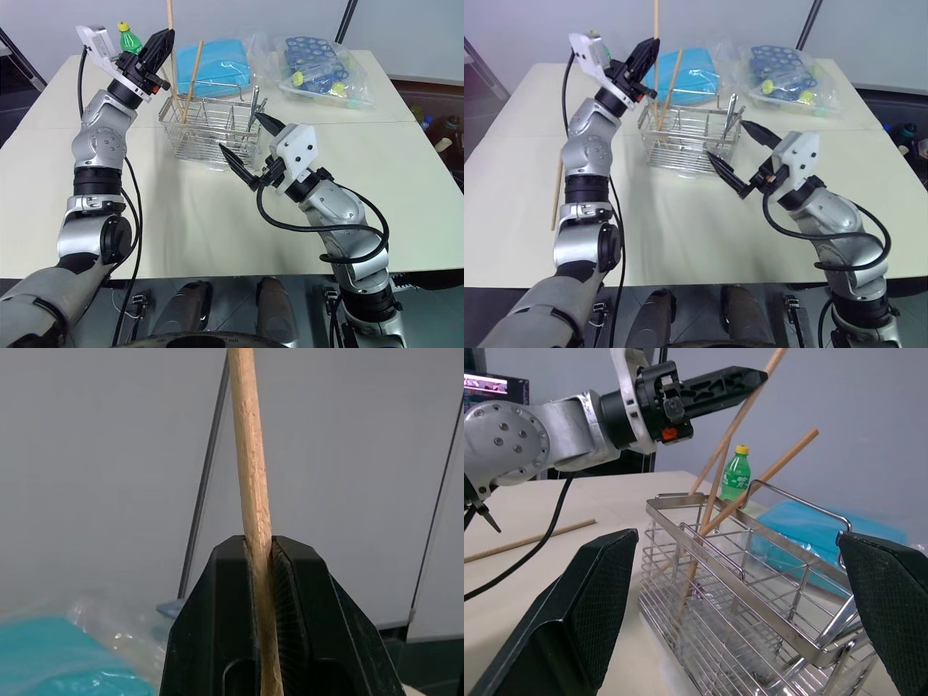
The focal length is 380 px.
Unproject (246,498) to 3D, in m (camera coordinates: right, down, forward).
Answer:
(0.004, -0.006, 0.095)

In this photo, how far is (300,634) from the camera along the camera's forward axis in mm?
63

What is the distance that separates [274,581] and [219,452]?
818 mm

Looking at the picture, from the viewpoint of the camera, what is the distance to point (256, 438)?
97 millimetres

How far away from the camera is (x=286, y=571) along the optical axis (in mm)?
76

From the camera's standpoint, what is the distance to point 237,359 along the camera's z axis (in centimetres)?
10.0

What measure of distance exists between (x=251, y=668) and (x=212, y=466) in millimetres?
839

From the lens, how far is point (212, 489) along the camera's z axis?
2.963 feet

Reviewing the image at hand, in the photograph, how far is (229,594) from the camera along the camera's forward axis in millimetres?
67

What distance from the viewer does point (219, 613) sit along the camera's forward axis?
0.064 meters

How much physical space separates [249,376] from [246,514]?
0.122ft

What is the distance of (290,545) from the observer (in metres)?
0.086

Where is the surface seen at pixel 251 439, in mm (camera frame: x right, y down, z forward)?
(5, -21, 97)

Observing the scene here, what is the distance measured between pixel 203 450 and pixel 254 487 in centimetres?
77.8

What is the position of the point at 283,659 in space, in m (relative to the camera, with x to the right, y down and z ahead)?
(0.010, 0.027, 0.073)

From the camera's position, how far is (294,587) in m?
0.071
